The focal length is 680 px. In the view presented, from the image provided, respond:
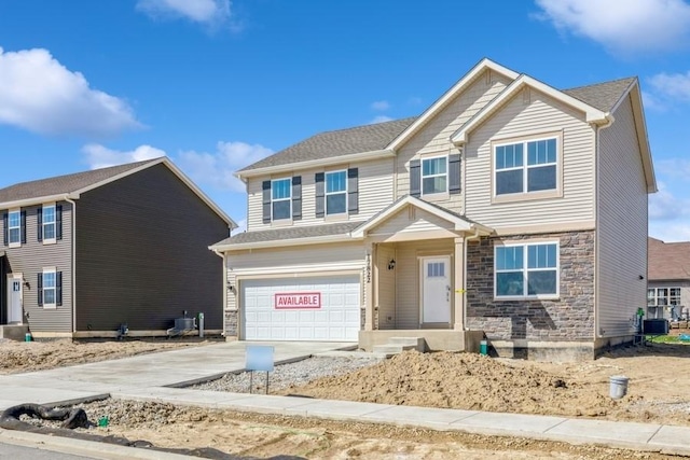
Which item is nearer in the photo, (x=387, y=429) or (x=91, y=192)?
(x=387, y=429)

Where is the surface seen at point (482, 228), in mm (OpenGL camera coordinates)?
(3782, 30, -18656)

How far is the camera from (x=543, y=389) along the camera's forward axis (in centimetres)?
1176

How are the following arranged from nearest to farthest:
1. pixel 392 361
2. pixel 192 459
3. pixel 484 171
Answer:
1. pixel 192 459
2. pixel 392 361
3. pixel 484 171

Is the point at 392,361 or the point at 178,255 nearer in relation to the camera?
the point at 392,361

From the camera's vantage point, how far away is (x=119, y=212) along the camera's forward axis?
29.9 m

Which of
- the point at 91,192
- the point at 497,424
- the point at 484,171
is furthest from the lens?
the point at 91,192

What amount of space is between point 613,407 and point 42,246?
25.4 metres

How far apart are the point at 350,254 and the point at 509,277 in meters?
5.26

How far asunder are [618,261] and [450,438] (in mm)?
13540

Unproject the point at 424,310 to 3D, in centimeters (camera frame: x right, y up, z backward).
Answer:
(246, -251, -2105)

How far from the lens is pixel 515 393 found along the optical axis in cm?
1124

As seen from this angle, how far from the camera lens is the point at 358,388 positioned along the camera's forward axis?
12.5 m

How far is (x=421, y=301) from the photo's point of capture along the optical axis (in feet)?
69.4

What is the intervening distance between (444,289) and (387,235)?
2624 mm

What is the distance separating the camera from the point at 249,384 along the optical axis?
47.1 feet

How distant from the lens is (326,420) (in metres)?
10.0

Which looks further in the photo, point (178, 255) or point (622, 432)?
point (178, 255)

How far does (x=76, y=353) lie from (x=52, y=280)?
309 inches

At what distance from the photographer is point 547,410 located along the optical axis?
10195 millimetres

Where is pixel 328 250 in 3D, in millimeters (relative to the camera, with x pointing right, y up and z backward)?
(-545, -667, -22094)

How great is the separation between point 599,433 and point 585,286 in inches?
390

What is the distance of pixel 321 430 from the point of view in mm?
9469
